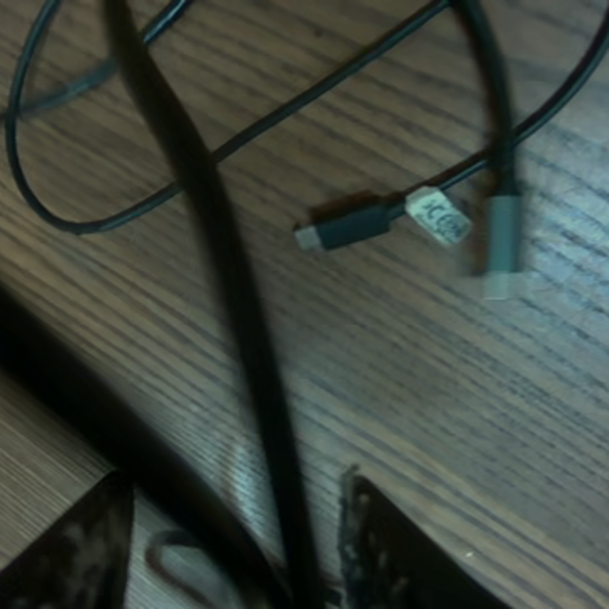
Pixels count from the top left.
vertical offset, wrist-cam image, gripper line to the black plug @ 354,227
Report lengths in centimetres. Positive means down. -2
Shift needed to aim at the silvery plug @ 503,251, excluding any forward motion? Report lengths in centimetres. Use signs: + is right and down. [8, -2]
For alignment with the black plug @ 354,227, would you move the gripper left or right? right
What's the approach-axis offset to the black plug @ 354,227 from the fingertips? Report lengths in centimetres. 9
